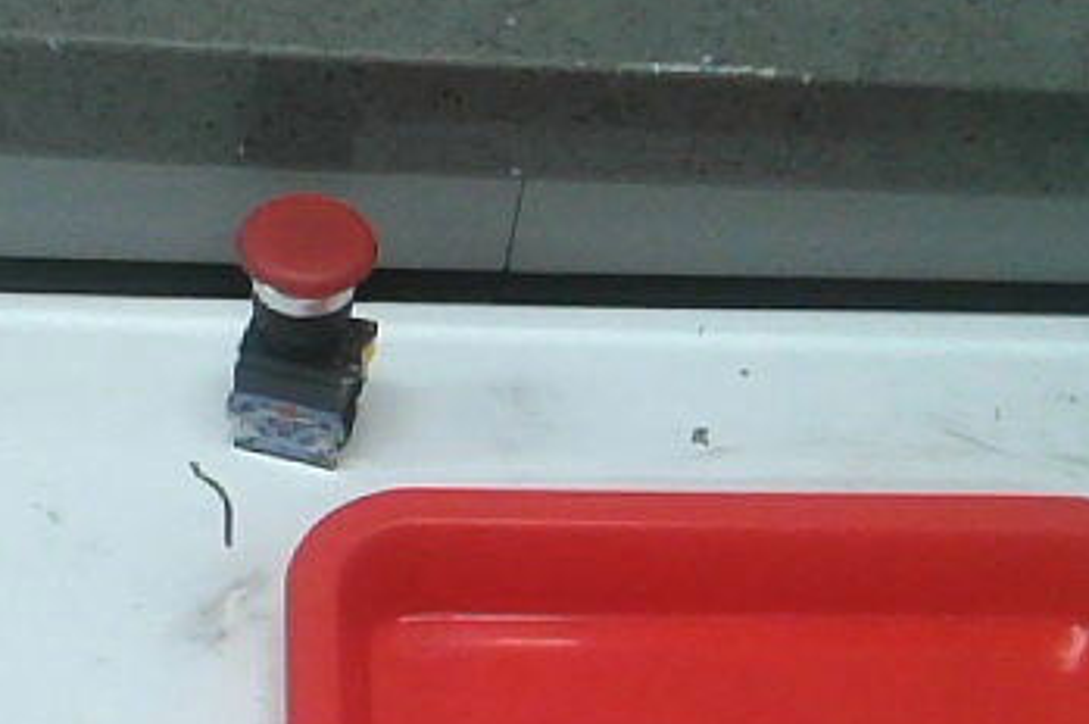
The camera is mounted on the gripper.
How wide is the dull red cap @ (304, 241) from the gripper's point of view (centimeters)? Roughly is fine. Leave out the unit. 4
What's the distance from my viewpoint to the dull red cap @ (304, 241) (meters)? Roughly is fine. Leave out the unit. 0.42
